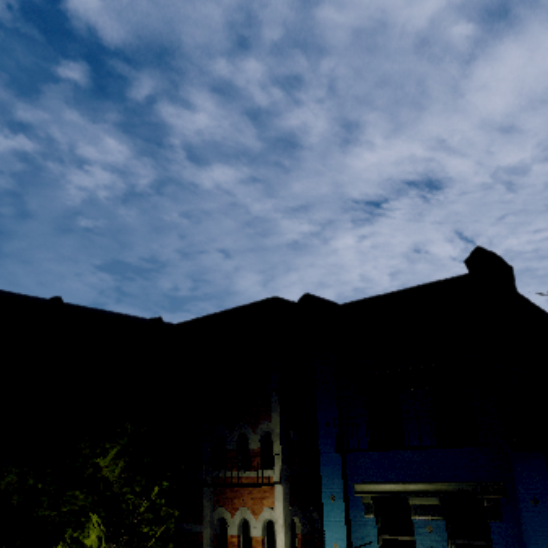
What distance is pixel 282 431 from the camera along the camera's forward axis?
49.9ft

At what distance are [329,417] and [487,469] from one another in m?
4.23

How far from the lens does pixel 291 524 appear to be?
15033 millimetres

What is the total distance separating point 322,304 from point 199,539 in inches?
344

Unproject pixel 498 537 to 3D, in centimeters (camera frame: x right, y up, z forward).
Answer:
(484, -564, 1073)

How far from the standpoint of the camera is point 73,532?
39.3 ft

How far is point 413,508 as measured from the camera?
39.3ft

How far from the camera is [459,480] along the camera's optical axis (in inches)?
454

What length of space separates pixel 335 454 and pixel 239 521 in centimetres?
436

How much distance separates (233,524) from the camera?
15654mm

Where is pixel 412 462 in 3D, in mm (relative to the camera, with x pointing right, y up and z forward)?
(3388, -4571, 12346)

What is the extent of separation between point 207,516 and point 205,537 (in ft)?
2.05

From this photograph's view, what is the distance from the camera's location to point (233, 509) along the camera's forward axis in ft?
51.8

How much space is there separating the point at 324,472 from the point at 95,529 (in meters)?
5.80

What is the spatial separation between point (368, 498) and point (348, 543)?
1.28m

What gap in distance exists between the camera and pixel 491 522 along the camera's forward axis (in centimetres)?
1088

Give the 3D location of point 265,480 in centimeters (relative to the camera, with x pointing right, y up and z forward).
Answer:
(-22, -612, 1525)

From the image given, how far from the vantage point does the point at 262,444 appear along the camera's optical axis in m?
15.8
